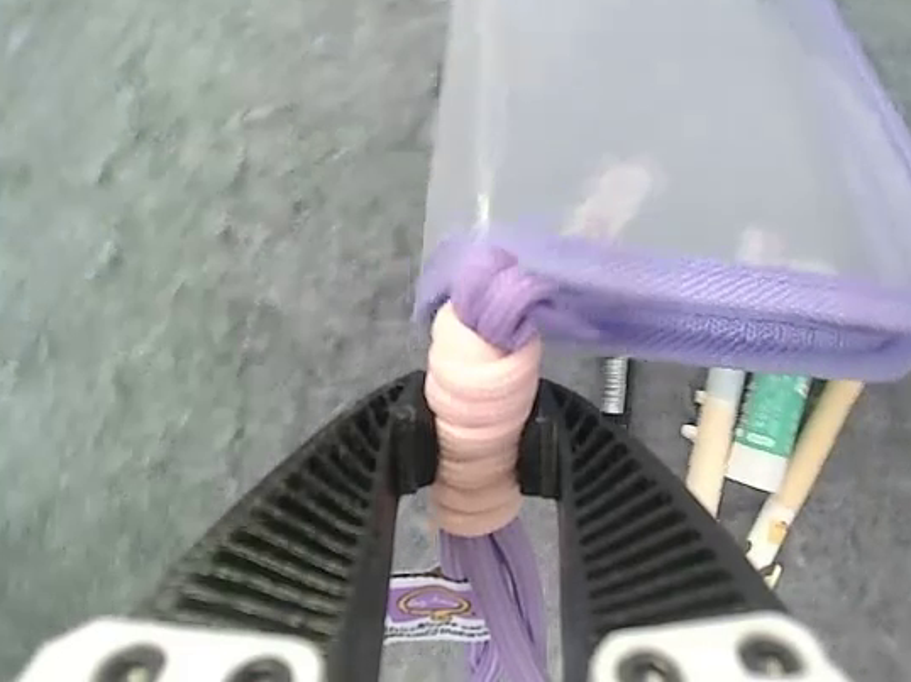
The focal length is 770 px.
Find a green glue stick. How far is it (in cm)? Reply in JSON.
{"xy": [764, 437], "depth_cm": 27.1}
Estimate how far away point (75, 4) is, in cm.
29.3
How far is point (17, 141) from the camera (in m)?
0.29
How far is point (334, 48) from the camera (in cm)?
29.3
